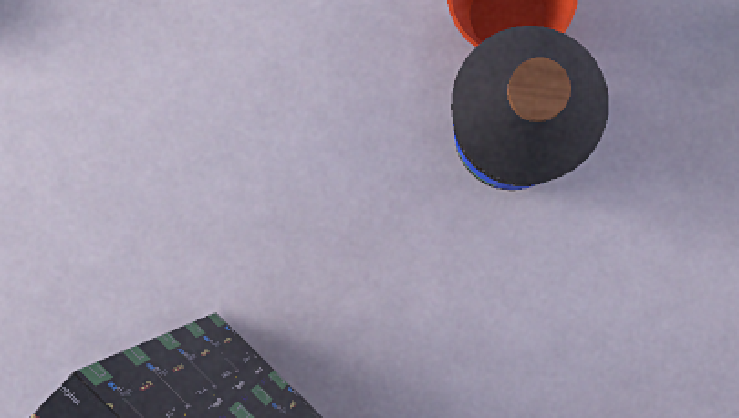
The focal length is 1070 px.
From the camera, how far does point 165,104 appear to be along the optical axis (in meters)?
0.85

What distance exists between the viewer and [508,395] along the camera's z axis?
32.44 inches

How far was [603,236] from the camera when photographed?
81.8cm

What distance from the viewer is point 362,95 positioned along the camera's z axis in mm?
834

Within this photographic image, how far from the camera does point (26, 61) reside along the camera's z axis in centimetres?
85.7
